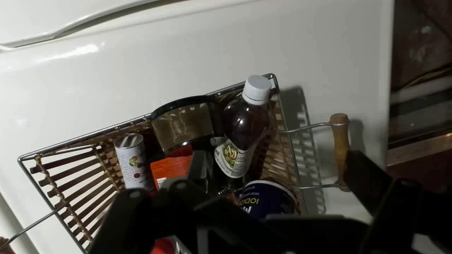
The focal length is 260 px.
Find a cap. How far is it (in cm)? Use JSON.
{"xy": [258, 84], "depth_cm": 29.4}
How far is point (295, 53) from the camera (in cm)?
41.2
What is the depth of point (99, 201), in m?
0.40
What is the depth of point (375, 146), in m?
0.49
